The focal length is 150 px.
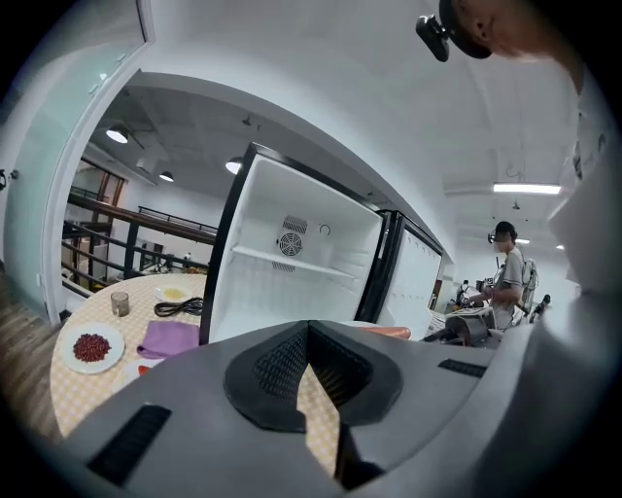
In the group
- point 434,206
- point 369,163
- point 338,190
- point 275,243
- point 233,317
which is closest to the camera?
point 338,190

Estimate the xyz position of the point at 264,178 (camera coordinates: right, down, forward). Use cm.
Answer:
(-10.1, -16.0, 30.4)

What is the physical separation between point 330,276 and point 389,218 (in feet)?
0.92

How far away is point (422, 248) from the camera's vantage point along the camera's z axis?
1.379ft

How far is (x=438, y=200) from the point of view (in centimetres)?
233.4

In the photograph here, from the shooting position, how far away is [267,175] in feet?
0.96

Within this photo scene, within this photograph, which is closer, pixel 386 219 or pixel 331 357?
pixel 331 357

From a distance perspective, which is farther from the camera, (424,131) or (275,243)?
(424,131)

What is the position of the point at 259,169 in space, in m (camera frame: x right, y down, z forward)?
(-0.104, -0.163, 0.270)

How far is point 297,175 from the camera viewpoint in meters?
0.28

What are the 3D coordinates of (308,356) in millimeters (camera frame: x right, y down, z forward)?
(-1, 81, 97)

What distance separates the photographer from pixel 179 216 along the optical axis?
361.8 cm

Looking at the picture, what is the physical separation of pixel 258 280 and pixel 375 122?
2.02 meters

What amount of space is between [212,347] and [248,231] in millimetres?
411

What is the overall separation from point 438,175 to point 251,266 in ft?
11.64

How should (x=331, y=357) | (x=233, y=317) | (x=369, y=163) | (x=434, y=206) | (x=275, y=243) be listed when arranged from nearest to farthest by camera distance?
(x=331, y=357), (x=233, y=317), (x=275, y=243), (x=369, y=163), (x=434, y=206)

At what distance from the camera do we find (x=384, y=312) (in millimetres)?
370

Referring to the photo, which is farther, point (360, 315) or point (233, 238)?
point (360, 315)

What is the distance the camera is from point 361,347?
0.215 feet

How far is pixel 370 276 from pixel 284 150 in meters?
3.03

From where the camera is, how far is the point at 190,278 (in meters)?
0.59

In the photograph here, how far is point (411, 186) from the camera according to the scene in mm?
1774

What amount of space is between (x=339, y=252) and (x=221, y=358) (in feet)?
1.58
